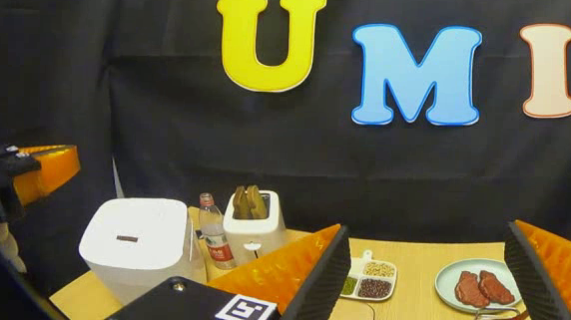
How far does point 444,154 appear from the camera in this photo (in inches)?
31.06

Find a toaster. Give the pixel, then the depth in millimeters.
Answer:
(255, 223), 669 millimeters

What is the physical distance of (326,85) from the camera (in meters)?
0.85

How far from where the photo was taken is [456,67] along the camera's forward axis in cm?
71.5

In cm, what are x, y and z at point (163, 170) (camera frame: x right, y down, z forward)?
(-45.1, 6.5, 110.4)

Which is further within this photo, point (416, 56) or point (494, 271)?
point (416, 56)

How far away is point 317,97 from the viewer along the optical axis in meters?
0.86

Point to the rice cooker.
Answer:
(134, 240)

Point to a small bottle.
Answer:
(216, 243)

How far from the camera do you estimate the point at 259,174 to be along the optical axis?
0.99 m

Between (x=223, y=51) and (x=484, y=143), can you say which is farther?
(x=223, y=51)

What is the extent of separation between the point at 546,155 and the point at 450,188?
0.992 feet

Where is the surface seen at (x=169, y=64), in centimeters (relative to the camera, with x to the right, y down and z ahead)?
(-41.4, -31.6, 99.0)

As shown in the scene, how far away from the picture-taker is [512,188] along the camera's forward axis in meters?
0.74

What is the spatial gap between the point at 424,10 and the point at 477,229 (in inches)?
29.25

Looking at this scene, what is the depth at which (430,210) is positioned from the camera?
84.6 cm

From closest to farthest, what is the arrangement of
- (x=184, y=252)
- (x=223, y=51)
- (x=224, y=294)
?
(x=224, y=294) → (x=184, y=252) → (x=223, y=51)

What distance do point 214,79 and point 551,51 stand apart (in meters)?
1.01

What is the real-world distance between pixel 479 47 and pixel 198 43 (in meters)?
0.85

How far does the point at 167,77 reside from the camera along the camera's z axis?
3.290ft
